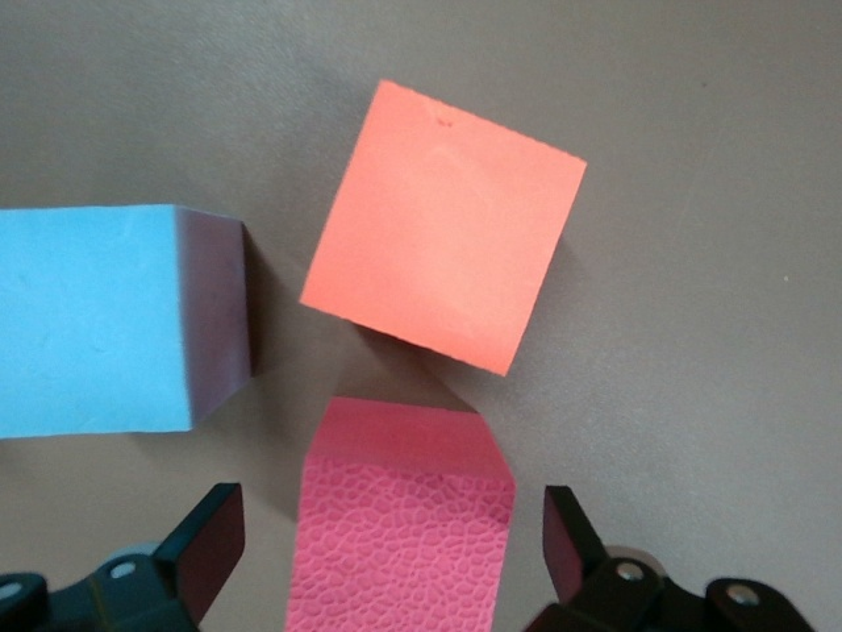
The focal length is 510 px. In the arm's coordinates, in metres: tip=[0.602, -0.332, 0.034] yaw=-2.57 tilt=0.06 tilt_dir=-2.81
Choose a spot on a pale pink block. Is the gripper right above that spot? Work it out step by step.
Pale pink block: at (408, 487)
Spot straight below the gripper: (393, 514)
Error right in the picture ≈ 0.005 m
Error up in the picture ≈ 0.018 m
Picture right, in the arm's axes = (cos(yaw), sin(yaw)) = (cos(-2.57), sin(-2.57)) = (-0.841, -0.541)
Picture up, in the arm's axes = (-sin(yaw), cos(yaw)) = (0.541, -0.841)
Move = error right · picture right + error up · picture up = 0.005 · (-0.841, -0.541) + 0.018 · (0.541, -0.841) = (0.006, -0.018) m
New position = tip + move = (0.602, -0.332) + (0.006, -0.018) = (0.608, -0.350) m
Distance to move = √(0.006² + (-0.018)²) = 0.019 m
Lined up (within 0.02 m)? 0.019 < 0.02, so yes
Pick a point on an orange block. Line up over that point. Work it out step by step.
Orange block: at (449, 216)
Spot straight below the gripper: (393, 514)
Error right in the picture ≈ 0.017 m
Error up in the picture ≈ 0.091 m
Picture right, in the arm's axes = (cos(yaw), sin(yaw)) = (cos(-2.57), sin(-2.57)) = (-0.841, -0.541)
Picture up, in the arm's axes = (-sin(yaw), cos(yaw)) = (0.541, -0.841)
Move = error right · picture right + error up · picture up = 0.017 · (-0.841, -0.541) + 0.091 · (0.541, -0.841) = (0.035, -0.086) m
New position = tip + move = (0.602, -0.332) + (0.035, -0.086) = (0.637, -0.418) m
Distance to move = √(0.035² + (-0.086)²) = 0.093 m
Already lined up (within 0.02 m)? 0.093 ≥ 0.02, so no
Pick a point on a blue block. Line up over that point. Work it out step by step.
Blue block: at (124, 329)
Spot straight below the gripper: (393, 514)
Error right in the picture ≈ -0.070 m
Error up in the picture ≈ 0.064 m
Picture right, in the arm's axes = (cos(yaw), sin(yaw)) = (cos(-2.57), sin(-2.57)) = (-0.841, -0.541)
Picture up, in the arm's axes = (-sin(yaw), cos(yaw)) = (0.541, -0.841)
Move = error right · picture right + error up · picture up = -0.070 · (-0.841, -0.541) + 0.064 · (0.541, -0.841) = (0.093, -0.016) m
New position = tip + move = (0.602, -0.332) + (0.093, -0.016) = (0.695, -0.348) m
Distance to move = √(0.093² + (-0.016)²) = 0.094 m
Already lined up (within 0.02 m)? 0.094 ≥ 0.02, so no
